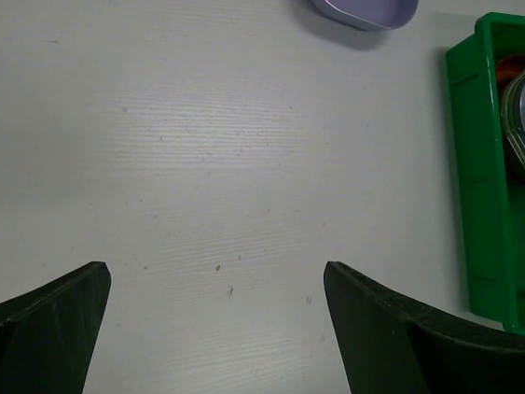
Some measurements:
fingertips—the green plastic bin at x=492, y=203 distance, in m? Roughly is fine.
0.41
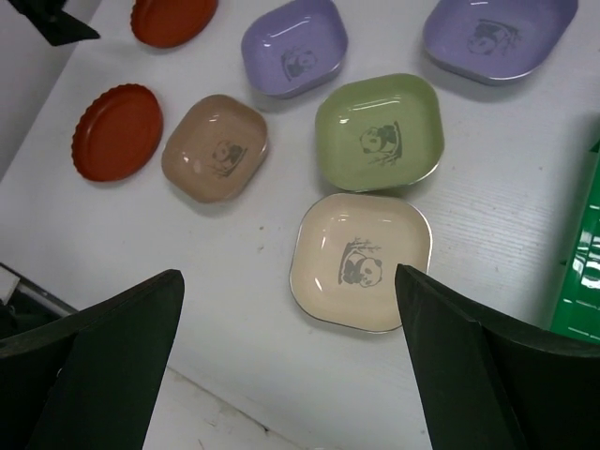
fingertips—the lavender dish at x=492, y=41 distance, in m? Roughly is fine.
0.45
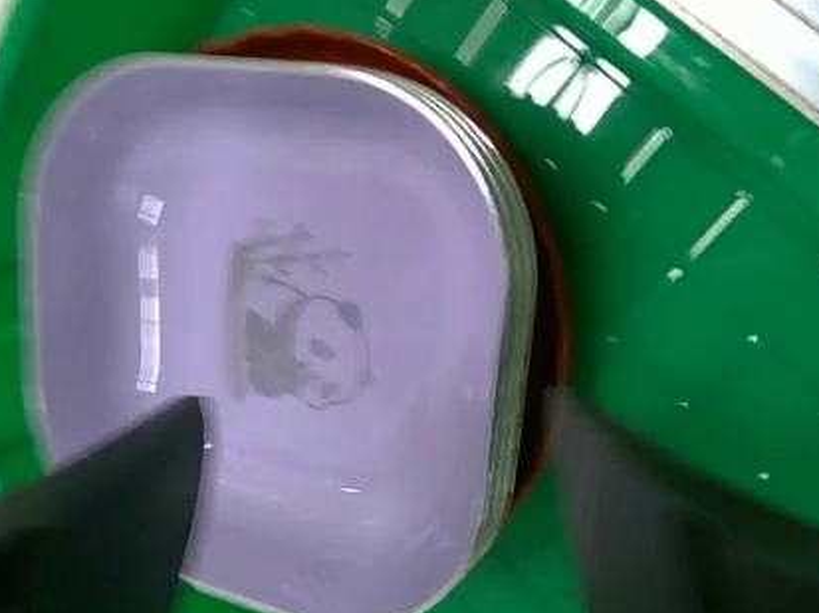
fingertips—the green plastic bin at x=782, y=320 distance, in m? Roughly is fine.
0.11
